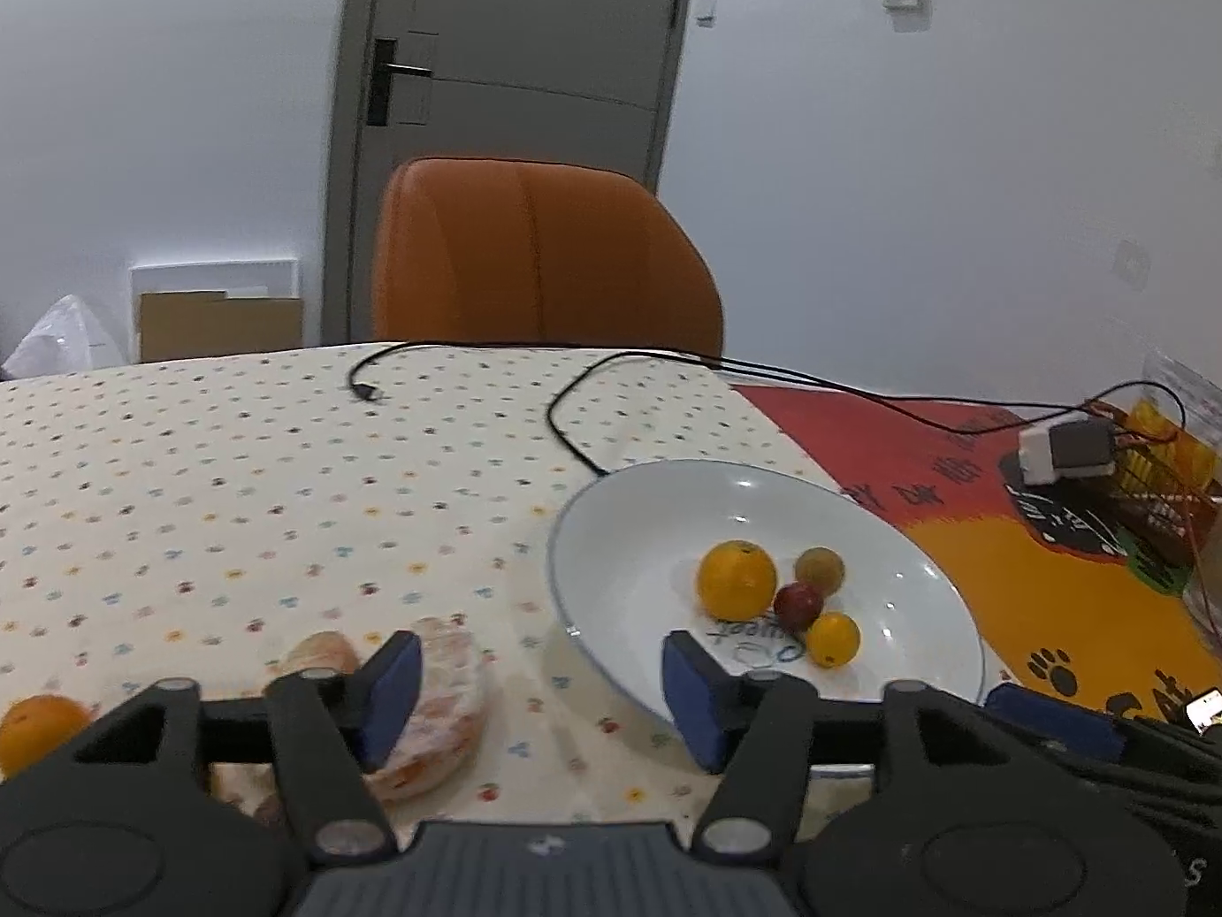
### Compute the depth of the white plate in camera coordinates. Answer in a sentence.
In this image, the depth of the white plate is roughly 316mm.

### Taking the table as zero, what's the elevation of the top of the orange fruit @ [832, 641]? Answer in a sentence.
The top of the orange fruit @ [832, 641] is 31mm above the table.

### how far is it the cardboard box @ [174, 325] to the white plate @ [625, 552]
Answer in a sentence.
A string stretched from the cardboard box @ [174, 325] to the white plate @ [625, 552] would measure 1587mm.

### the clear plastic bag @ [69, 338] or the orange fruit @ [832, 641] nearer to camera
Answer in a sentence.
The clear plastic bag @ [69, 338] and the orange fruit @ [832, 641] differ in depth, and the closer of them is the orange fruit.

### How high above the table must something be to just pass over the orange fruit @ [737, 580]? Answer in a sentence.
Measured up from the table, the highest point of the orange fruit @ [737, 580] is at 39mm.

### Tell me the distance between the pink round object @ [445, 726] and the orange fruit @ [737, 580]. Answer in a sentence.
The pink round object @ [445, 726] and the orange fruit @ [737, 580] are 147mm apart.

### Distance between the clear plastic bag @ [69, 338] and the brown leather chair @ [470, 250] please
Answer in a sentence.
The 3D distance between the clear plastic bag @ [69, 338] and the brown leather chair @ [470, 250] comes to 1227mm.

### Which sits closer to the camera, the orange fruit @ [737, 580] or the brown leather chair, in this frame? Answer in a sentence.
Between the orange fruit @ [737, 580] and the brown leather chair, the one more in the foreground is the orange fruit.

